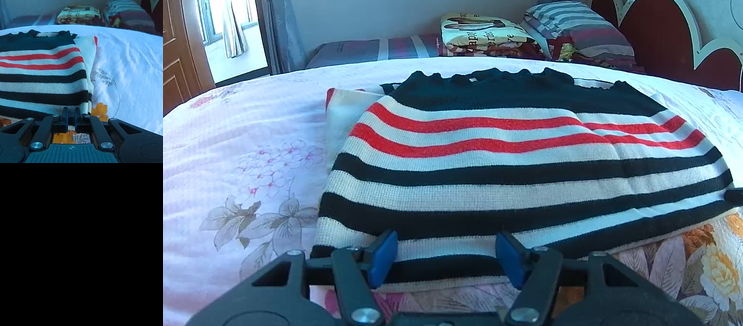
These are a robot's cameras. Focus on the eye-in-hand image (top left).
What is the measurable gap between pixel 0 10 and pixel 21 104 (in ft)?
6.436

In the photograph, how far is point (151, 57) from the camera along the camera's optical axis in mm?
270

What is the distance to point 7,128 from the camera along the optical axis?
0.208ft

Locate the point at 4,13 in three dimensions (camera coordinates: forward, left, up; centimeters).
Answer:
(134.7, 117.7, 108.5)

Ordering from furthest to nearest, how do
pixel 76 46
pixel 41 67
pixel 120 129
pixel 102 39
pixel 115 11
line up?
pixel 115 11
pixel 102 39
pixel 76 46
pixel 41 67
pixel 120 129

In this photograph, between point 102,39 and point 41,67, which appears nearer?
point 41,67

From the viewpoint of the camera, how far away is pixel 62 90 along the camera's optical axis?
0.151 metres

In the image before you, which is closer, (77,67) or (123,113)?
(123,113)

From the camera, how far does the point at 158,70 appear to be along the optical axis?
234mm

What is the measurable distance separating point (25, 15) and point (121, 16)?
1.413 m

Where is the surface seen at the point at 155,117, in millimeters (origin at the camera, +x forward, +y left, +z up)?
(156, -119, -56)

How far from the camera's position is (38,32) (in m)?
0.319

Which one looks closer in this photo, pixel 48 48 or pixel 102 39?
pixel 48 48

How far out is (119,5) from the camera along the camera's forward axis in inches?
45.65

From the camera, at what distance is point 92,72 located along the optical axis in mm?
225

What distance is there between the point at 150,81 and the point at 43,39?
26.5 cm

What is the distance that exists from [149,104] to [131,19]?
1179 mm

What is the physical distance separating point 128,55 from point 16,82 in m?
0.248

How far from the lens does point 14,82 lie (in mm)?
155

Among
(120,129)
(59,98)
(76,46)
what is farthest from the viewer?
(76,46)

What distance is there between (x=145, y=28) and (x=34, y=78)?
1287mm

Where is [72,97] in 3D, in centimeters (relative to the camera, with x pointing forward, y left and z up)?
(14.3, 1.1, -1.9)

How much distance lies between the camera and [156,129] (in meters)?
0.141
